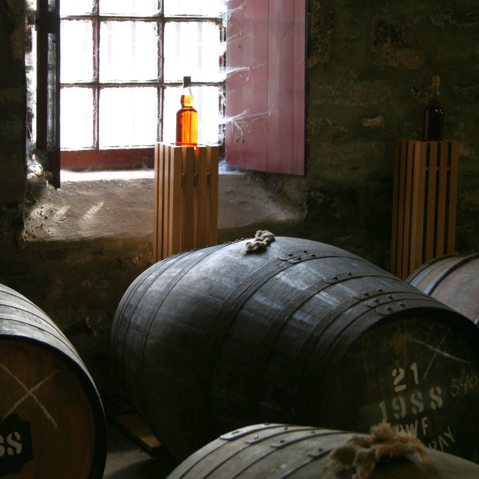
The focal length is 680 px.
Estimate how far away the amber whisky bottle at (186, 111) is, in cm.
277.5
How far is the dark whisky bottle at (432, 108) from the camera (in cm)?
310.0
